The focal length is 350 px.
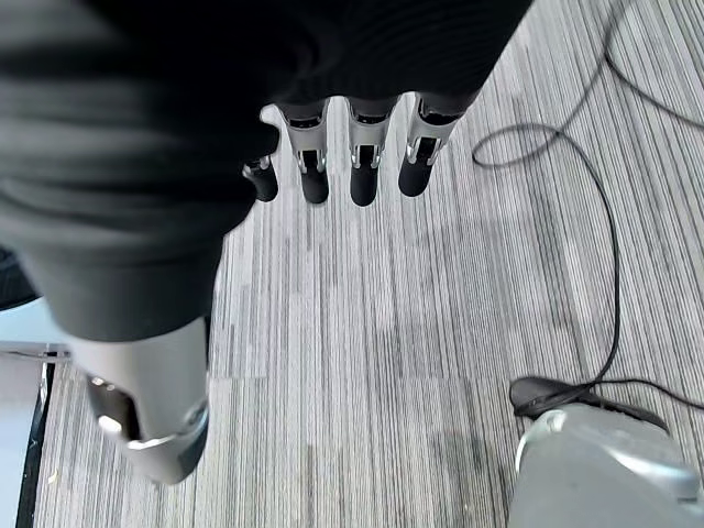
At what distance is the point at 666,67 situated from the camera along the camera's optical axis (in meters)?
0.55

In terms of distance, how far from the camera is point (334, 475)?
675mm

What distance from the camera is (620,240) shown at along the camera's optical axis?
0.54 metres

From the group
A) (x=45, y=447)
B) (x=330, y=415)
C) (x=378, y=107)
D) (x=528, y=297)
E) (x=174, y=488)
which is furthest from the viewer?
(x=45, y=447)

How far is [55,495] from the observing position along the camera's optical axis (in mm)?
1064

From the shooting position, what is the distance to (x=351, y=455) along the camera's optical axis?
66.7 cm

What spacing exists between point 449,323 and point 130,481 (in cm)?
92.3

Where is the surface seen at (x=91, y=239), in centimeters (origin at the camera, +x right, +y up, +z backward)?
(-3.8, 0.6, -5.4)

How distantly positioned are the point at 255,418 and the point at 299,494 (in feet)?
0.59

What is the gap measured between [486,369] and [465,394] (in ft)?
0.19

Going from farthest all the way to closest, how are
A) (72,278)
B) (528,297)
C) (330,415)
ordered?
(330,415) → (528,297) → (72,278)

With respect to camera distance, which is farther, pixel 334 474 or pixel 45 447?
pixel 45 447

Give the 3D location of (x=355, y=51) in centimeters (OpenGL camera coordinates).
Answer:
(0.4, 4.6, -6.9)

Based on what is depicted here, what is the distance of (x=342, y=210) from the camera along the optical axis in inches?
30.24

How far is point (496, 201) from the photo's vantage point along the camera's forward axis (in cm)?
63.2

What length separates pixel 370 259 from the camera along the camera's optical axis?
2.359 feet

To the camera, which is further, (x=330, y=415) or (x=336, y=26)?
(x=330, y=415)

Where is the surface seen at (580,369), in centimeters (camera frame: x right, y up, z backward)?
(38.0, -13.6, -53.6)

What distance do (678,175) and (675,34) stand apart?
254 millimetres

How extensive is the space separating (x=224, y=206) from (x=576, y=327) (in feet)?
2.08

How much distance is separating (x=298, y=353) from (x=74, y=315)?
71.4 centimetres

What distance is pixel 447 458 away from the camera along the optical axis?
23.38 inches

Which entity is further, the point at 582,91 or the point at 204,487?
the point at 204,487
